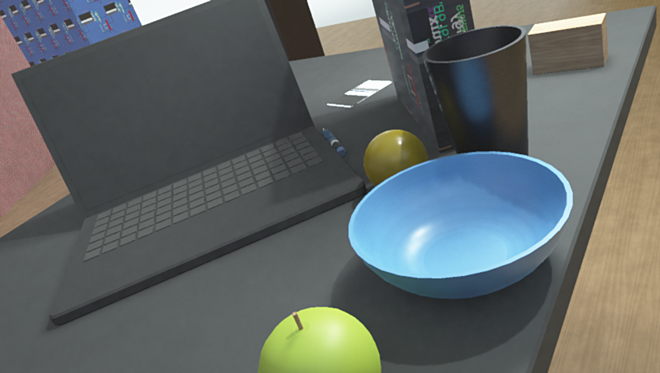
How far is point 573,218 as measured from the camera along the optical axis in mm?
358

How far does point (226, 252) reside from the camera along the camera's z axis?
461 mm

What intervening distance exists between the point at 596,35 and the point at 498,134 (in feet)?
0.79

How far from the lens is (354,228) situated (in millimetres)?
352

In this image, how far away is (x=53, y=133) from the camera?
0.60 metres

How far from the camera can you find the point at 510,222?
363mm

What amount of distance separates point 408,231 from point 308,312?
14.1 centimetres

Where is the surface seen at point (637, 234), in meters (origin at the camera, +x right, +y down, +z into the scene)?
(0.894, 0.139, 1.488)

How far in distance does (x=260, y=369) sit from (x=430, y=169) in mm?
207

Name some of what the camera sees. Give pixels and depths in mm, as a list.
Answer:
- pen [334,142]: 588 mm
- ball [392,155]: 427 mm
- block [569,44]: 565 mm
- cup [482,88]: 381 mm

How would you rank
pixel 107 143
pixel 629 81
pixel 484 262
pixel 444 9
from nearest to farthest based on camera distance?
pixel 484 262
pixel 444 9
pixel 629 81
pixel 107 143

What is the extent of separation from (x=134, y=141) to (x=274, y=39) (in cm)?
21.0

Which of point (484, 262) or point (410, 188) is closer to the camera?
point (484, 262)

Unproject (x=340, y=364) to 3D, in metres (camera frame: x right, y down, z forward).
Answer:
(0.005, 0.085, 0.243)

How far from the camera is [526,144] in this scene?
16.65 inches

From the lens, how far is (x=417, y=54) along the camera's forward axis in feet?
1.51

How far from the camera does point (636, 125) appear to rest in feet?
6.55

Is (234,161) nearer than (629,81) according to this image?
No
